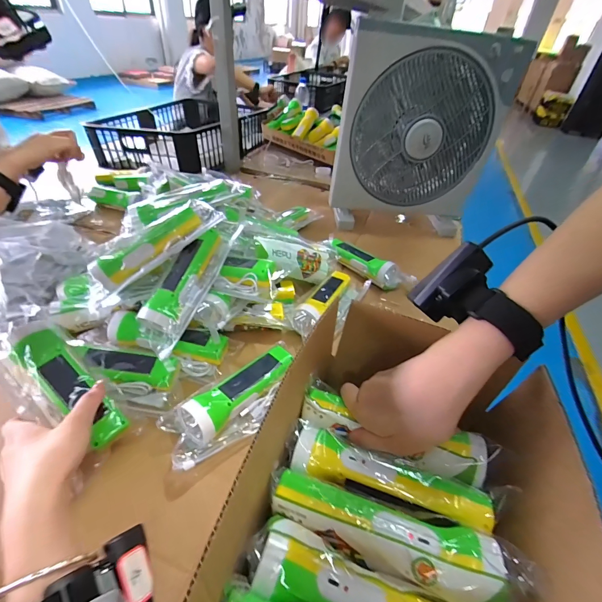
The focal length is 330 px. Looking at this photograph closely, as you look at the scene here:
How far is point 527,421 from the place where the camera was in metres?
0.279

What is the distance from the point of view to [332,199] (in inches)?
33.11

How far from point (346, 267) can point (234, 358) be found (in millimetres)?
327

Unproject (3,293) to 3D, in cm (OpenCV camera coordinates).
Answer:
(-44.8, -1.2, 49.0)

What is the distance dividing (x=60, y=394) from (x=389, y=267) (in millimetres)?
551

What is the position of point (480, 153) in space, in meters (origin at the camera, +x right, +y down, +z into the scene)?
(0.411, -0.338, 0.744)

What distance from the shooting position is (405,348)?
339 millimetres

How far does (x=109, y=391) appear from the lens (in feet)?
1.296

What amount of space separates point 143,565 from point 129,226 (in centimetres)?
46.9

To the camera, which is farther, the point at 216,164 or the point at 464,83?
the point at 216,164

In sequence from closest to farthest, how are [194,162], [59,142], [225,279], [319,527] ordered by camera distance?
[319,527]
[225,279]
[59,142]
[194,162]

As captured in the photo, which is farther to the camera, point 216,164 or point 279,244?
point 216,164

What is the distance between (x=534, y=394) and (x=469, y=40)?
2.194ft

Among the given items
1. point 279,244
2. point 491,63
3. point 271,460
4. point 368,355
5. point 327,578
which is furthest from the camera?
point 491,63

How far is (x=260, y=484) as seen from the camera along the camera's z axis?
26.6 centimetres

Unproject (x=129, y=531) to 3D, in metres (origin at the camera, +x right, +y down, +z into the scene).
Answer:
(-0.149, 0.200, 0.282)

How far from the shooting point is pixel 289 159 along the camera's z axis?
118.5 cm

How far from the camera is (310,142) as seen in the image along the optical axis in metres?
1.188

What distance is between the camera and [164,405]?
1.383 ft

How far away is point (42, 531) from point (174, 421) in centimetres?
16.4

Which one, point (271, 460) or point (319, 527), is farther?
point (271, 460)

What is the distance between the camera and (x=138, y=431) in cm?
38.7

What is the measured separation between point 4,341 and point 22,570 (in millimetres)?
256
